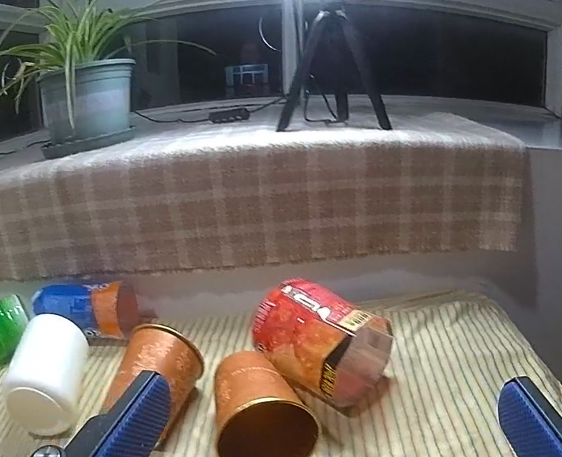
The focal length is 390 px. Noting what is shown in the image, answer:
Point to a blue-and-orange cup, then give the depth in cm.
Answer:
[90, 304], 37.8 cm

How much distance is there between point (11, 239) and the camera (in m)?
0.408

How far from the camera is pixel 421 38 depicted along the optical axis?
103.8 cm

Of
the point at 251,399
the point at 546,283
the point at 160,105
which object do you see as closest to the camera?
the point at 251,399

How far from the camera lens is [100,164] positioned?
0.387 metres

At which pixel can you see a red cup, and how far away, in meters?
(323, 339), 0.279 meters

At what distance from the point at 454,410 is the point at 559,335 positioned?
0.361 m

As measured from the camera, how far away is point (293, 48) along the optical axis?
1029mm

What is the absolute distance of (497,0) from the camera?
95.4 centimetres

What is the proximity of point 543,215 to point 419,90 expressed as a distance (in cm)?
80.3

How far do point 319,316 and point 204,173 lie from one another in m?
0.189

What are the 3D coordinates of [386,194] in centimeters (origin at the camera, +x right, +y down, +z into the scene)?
(10.9, -3.6, 39.7)

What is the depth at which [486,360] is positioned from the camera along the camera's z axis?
12.57 inches

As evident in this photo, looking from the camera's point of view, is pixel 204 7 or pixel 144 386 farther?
pixel 204 7

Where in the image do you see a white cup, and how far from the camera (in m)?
(45, 374), 0.261 m

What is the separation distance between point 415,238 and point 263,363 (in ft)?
0.737

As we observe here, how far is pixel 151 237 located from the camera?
412 mm

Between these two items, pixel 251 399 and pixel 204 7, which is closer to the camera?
pixel 251 399

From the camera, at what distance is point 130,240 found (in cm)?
41.2

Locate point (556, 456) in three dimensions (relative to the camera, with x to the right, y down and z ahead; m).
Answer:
(0.059, 0.050, 0.060)

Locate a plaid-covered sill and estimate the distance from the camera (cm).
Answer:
[215,198], 39.8 cm

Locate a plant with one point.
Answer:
(87,96)
